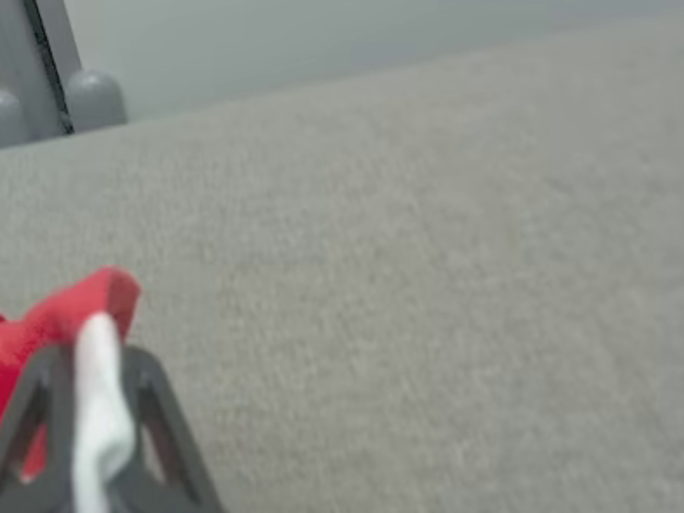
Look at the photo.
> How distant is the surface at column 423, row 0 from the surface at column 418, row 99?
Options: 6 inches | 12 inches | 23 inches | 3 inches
12 inches
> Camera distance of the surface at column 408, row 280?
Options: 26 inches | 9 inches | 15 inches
9 inches
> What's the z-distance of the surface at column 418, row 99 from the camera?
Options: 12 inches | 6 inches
12 inches
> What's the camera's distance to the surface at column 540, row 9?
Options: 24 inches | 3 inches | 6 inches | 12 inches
24 inches
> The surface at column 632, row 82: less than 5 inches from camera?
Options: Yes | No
No
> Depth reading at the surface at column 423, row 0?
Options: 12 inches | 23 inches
23 inches
